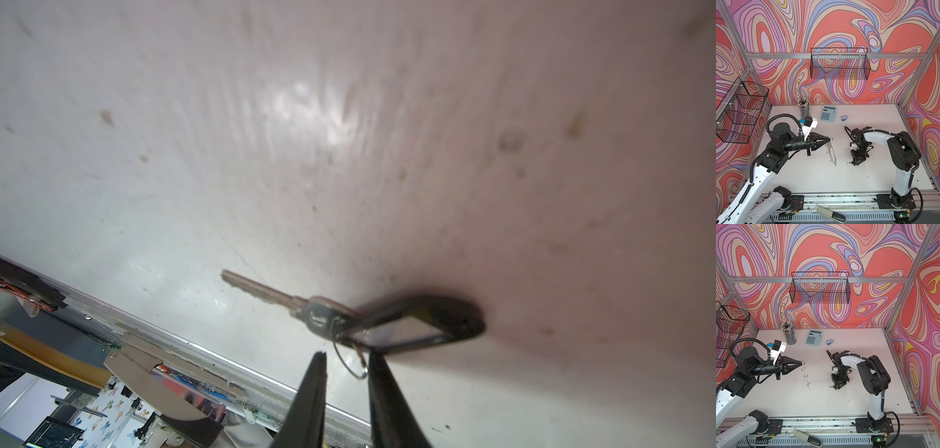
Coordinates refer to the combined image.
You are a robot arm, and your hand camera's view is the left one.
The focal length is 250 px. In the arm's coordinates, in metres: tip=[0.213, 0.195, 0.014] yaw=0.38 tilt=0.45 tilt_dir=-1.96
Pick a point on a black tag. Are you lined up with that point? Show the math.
Black tag: pixel (457, 314)
Where the gripper would land: (351, 352)
Gap right in the picture ≈ 0.025 m
Gap up in the picture ≈ 0.047 m
Picture right, in the arm's axes = (cos(yaw), sin(yaw)) = (cos(0.38), sin(0.38)) = (0.929, 0.371)
Picture up, in the arm's axes = (-sin(yaw), cos(yaw)) = (-0.371, 0.929)
Move = gap right × picture right + gap up × picture up = 0.025 × (0.929, 0.371) + 0.047 × (-0.371, 0.929) = (0.006, 0.053) m
Goal = tip + move = (0.213, 0.195) + (0.006, 0.053) = (0.219, 0.248) m
Distance to move = √(0.006² + 0.053²) = 0.053 m
Lined up (within 0.02 m)? 0.053 ≥ 0.02, so no
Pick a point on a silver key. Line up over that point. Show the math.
Silver key: pixel (263, 290)
Where the gripper would land: (351, 352)
Gap right in the picture ≈ -0.035 m
Gap up in the picture ≈ 0.024 m
Picture right, in the arm's axes = (cos(yaw), sin(yaw)) = (cos(0.38), sin(0.38)) = (0.929, 0.371)
Picture up, in the arm's axes = (-sin(yaw), cos(yaw)) = (-0.371, 0.929)
Move = gap right × picture right + gap up × picture up = -0.035 × (0.929, 0.371) + 0.024 × (-0.371, 0.929) = (-0.041, 0.009) m
Goal = tip + move = (0.213, 0.195) + (-0.041, 0.009) = (0.172, 0.204) m
Distance to move = √((-0.041)² + 0.009²) = 0.042 m
Already lined up (within 0.02 m)? 0.042 ≥ 0.02, so no
